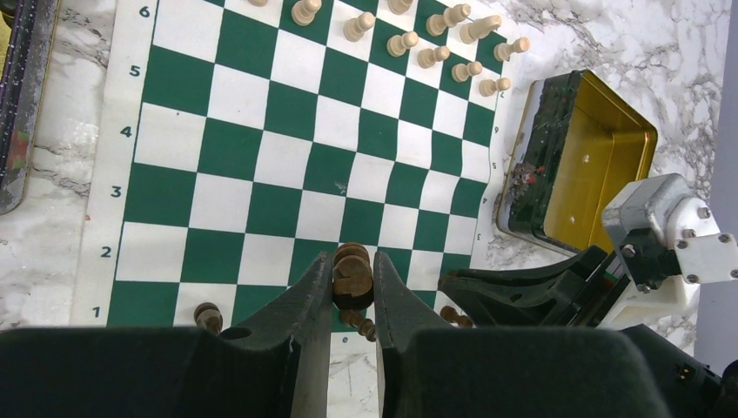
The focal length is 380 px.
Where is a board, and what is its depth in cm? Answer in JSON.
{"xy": [291, 145], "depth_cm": 27.6}
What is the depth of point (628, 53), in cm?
49.2
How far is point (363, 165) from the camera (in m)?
0.307
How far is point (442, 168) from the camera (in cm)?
34.8
